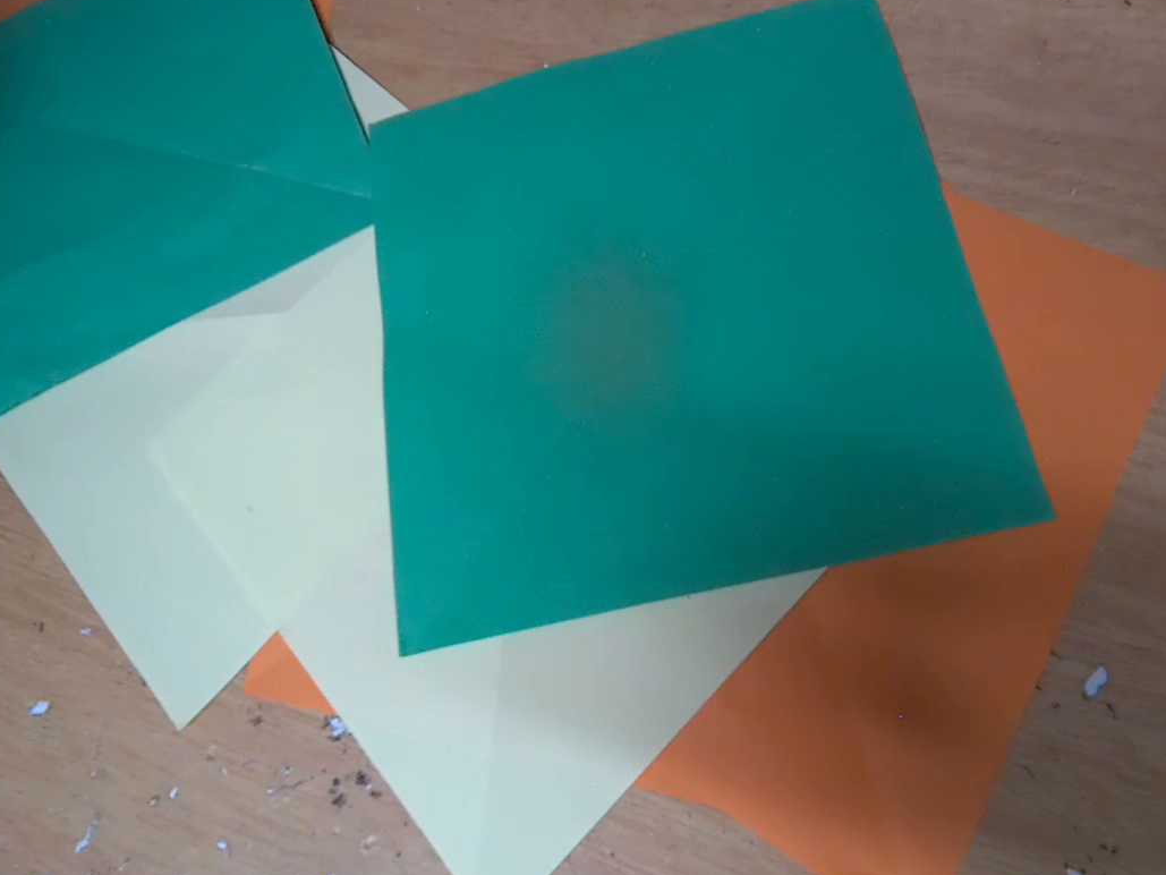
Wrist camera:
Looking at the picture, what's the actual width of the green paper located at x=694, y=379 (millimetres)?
188 mm.
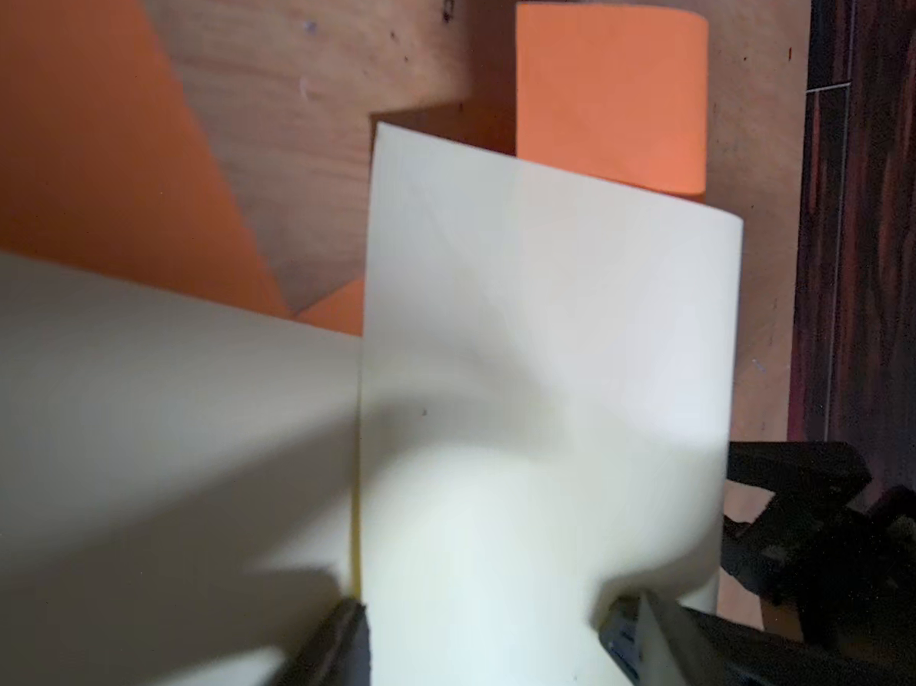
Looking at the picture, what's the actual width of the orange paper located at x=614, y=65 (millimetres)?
39 mm.
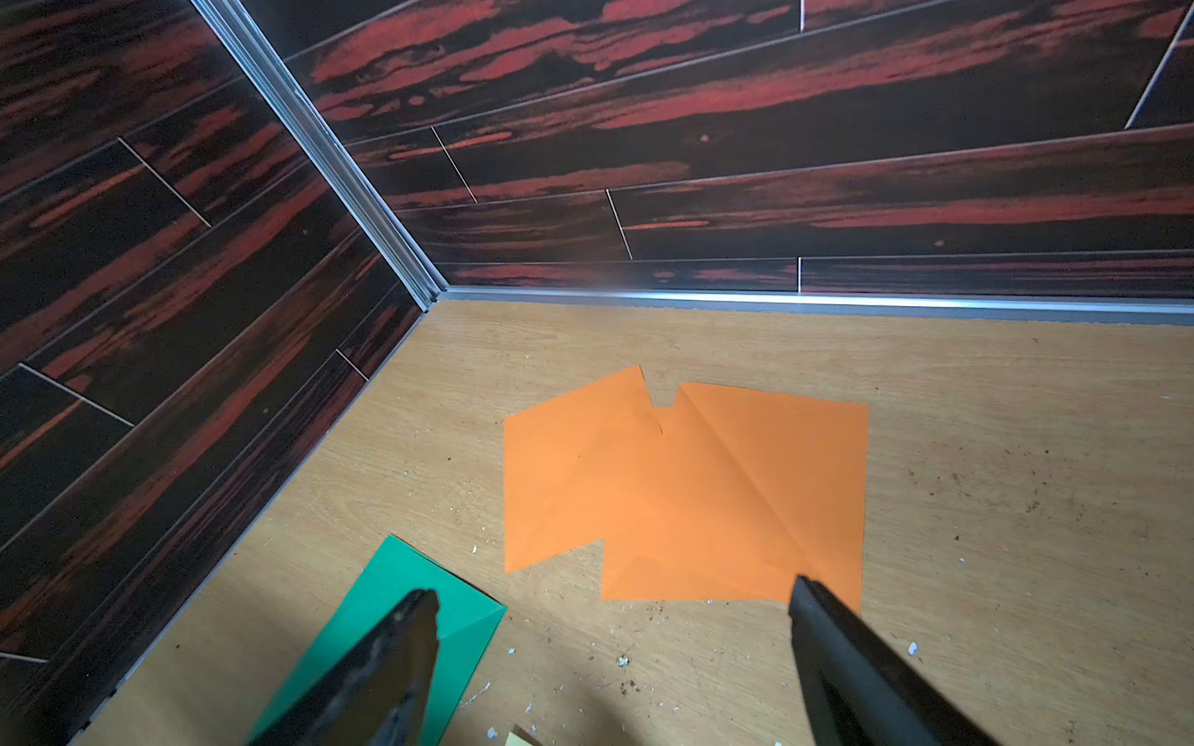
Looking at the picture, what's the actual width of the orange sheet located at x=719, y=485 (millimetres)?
213 mm.
